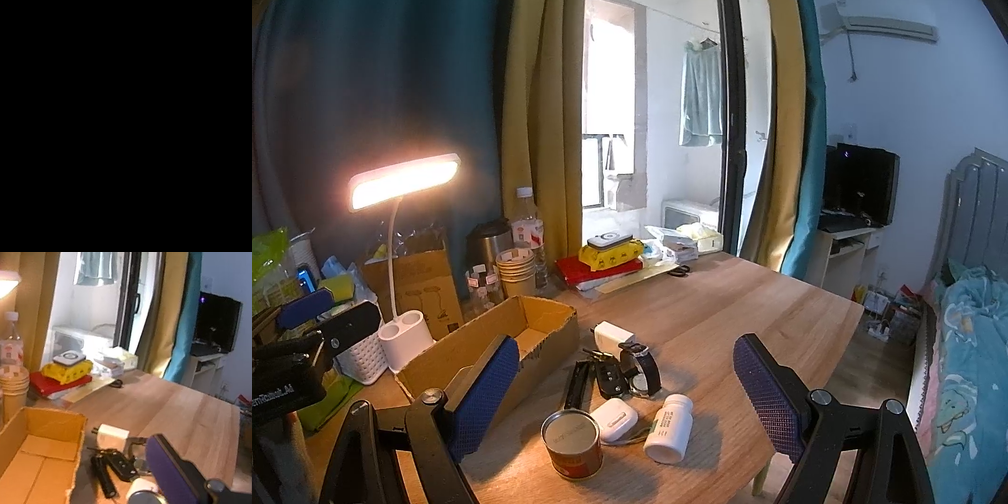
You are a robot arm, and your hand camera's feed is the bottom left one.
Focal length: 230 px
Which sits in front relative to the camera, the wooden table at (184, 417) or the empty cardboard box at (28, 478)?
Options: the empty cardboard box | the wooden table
the empty cardboard box
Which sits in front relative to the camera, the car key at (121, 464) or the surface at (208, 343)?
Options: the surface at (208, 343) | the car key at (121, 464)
the car key at (121, 464)
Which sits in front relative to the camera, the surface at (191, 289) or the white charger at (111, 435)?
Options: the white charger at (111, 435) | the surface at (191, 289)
the white charger at (111, 435)
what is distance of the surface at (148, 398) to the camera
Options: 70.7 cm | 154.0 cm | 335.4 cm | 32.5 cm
70.7 cm
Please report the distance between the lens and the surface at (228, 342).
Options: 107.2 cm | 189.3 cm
189.3 cm
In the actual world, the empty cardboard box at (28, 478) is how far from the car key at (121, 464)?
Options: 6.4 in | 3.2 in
6.4 in
